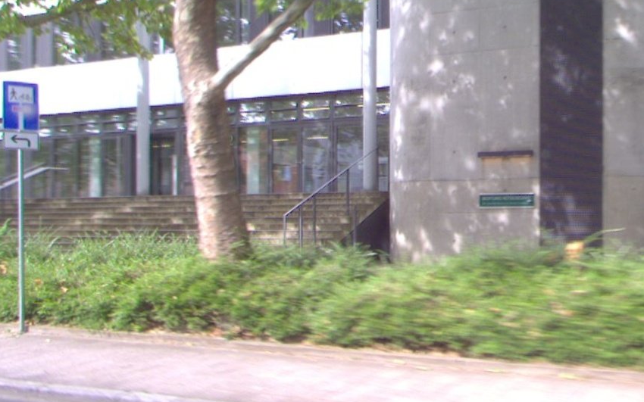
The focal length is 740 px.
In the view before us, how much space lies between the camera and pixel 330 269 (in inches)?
402

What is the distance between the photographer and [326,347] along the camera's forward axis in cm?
839

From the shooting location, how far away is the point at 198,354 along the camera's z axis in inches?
347

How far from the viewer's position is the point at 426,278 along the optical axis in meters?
8.89

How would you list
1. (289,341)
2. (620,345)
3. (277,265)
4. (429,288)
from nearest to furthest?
1. (620,345)
2. (429,288)
3. (289,341)
4. (277,265)

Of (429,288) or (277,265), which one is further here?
(277,265)

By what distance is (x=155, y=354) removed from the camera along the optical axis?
8886mm

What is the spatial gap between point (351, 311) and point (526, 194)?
793 centimetres

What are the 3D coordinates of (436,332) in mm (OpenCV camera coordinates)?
(1198, 1326, 7711)

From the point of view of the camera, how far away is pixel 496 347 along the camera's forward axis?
7291 mm

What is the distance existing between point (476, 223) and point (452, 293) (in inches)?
312

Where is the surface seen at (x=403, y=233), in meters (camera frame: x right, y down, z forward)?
(1.87, 0.72, 17.16)

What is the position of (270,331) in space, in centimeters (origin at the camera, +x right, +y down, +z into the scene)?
(-57, 147, 896)

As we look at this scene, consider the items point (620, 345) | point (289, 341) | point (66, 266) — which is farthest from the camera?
point (66, 266)

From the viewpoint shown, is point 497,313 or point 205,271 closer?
point 497,313

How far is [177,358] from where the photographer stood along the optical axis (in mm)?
8680

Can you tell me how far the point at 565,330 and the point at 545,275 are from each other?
4.77 ft

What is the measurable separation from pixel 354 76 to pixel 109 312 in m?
14.5

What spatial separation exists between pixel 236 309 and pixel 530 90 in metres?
8.87

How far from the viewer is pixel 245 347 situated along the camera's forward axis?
895 cm

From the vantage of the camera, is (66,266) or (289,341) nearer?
(289,341)

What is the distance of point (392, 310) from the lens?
8.14 meters

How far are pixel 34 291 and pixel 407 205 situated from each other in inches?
321
